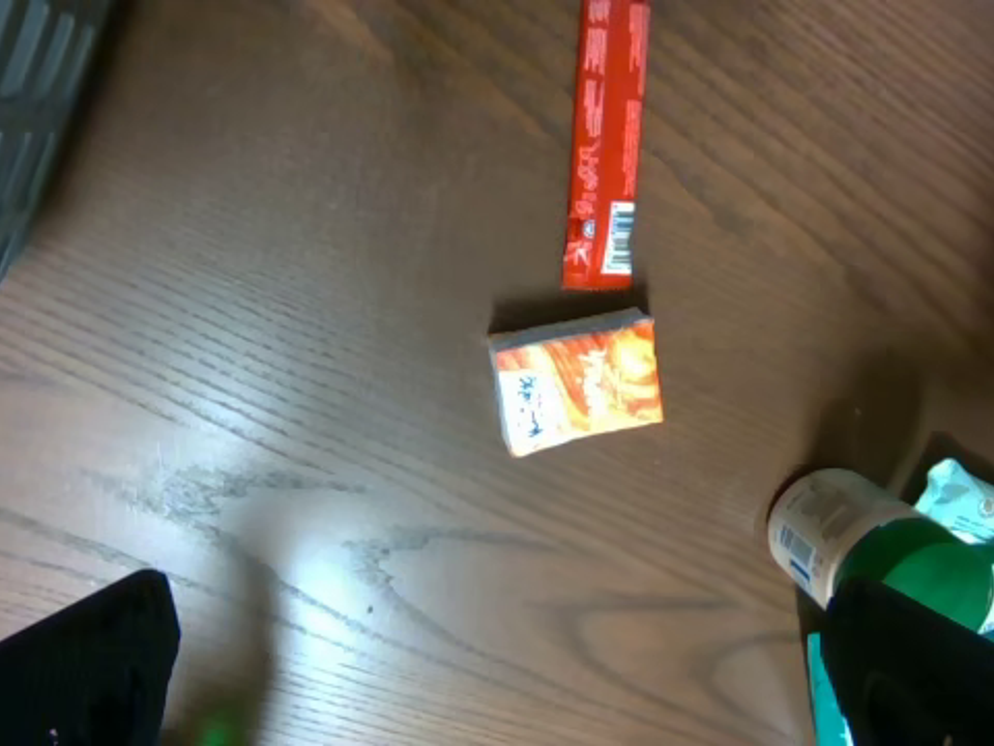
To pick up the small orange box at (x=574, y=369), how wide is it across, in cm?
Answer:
7.1 centimetres, roughly.
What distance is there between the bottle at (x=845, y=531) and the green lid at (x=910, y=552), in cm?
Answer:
Just about 3.1 centimetres.
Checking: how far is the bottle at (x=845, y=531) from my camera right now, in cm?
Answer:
Approximately 31.9 centimetres.
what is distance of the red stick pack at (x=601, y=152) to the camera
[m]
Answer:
Approximately 0.293 metres.
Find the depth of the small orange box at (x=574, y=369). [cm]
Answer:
29.5 centimetres, roughly.
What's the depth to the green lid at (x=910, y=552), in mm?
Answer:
I'd say 292 millimetres.
